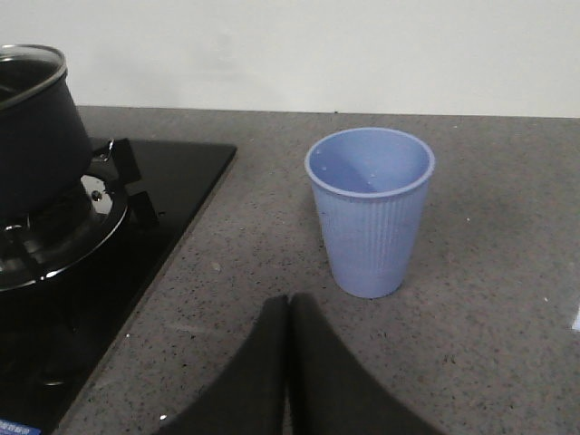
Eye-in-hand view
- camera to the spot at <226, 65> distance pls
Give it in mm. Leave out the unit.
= 572
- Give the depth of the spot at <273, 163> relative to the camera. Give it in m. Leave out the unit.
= 0.492
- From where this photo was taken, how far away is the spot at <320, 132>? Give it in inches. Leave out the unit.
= 20.9
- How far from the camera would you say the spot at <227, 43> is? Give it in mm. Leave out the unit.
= 552
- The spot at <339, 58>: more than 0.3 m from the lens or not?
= Yes
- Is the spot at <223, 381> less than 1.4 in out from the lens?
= No
